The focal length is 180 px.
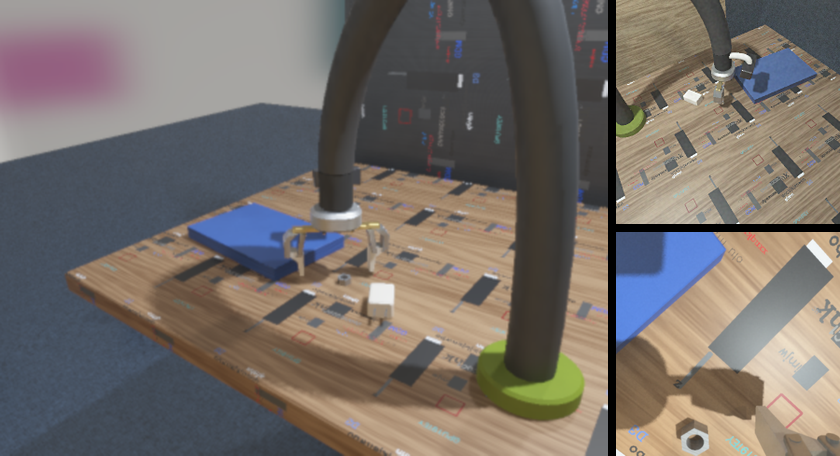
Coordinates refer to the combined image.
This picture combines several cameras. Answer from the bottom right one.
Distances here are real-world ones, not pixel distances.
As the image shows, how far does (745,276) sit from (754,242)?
0.02 m

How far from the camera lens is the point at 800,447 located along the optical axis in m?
0.07

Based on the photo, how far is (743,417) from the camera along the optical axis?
0.388 feet

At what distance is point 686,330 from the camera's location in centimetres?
10.3

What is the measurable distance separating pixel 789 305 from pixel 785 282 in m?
0.01

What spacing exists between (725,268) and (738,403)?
80mm

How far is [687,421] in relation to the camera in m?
0.11

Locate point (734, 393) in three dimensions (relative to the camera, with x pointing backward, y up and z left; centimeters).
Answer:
(-11.5, -3.1, -0.3)

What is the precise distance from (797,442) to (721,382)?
1.96 inches

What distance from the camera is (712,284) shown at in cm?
10.1

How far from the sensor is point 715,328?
105 millimetres

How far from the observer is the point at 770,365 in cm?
11.5

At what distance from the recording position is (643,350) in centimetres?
10.1

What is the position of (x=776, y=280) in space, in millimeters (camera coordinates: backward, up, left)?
(-107, 35, -26)
